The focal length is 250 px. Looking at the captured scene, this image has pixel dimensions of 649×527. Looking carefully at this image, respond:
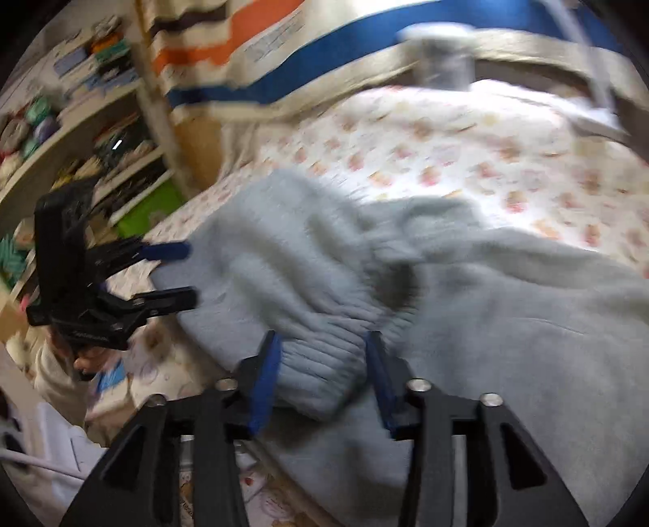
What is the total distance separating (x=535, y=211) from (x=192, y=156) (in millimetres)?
1579

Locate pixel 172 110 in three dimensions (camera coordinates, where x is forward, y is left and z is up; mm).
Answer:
(494, 430, 458)

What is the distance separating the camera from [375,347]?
0.099 metres

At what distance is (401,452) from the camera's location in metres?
0.101

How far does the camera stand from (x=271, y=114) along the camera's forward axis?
0.419 meters

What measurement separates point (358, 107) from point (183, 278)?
356mm

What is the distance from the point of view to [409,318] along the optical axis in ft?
0.492

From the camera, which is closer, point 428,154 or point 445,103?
point 445,103

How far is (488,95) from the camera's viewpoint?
21.5 cm

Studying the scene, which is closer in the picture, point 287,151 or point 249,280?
point 249,280

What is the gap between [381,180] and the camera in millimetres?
365

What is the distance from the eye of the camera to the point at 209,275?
0.710 feet

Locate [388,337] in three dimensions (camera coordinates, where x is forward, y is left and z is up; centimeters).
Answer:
(14.2, -3.8, -3.9)

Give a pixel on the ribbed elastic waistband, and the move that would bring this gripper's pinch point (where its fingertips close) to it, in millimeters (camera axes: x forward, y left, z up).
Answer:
(320,365), offset (-1, 4, -13)

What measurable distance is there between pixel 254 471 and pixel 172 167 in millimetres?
1484

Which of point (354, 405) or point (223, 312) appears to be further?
point (223, 312)

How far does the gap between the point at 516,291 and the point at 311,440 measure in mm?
173

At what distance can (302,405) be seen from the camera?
4.72 inches
